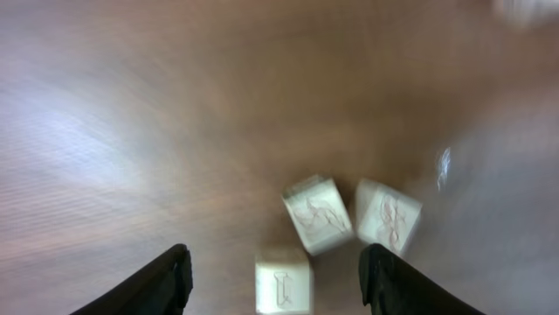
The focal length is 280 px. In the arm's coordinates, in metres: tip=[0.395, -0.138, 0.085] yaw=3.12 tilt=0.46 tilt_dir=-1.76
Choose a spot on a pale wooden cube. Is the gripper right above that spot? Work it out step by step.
Pale wooden cube: pixel (313, 201)
Going straight down, the gripper lands at: (267, 208)
Offset right in the picture ≈ 0.025 m
Offset up in the picture ≈ 0.010 m
Picture right, in the arm's axes = (cos(yaw), sin(yaw)) = (cos(3.12), sin(3.12)) = (-1.000, 0.022)
Picture up, in the arm's axes = (-sin(yaw), cos(yaw)) = (-0.022, -1.000)
Move = offset right × picture right + offset up × picture up = 0.025 × (-1.000, 0.022) + 0.010 × (-0.022, -1.000) = (-0.025, -0.009) m
Goal = tip + move = (0.395, -0.138) + (-0.025, -0.009) = (0.370, -0.147) m
Length of the move = √((-0.025)² + (-0.009)²) = 0.027 m
Lined up (within 0.02 m)? 0.027 ≥ 0.02, so no
